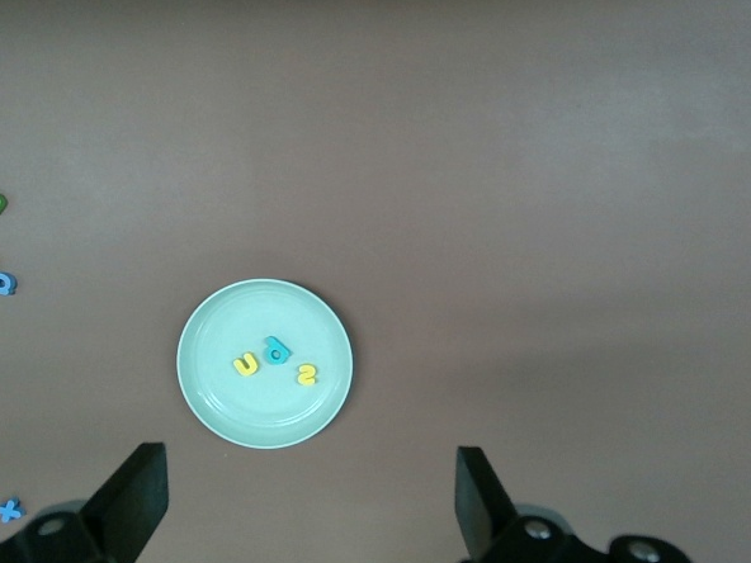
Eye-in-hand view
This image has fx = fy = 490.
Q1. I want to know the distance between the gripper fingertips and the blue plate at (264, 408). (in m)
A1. 0.438 metres

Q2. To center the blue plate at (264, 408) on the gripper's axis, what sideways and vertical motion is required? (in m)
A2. left 0.085 metres, then down 0.143 metres

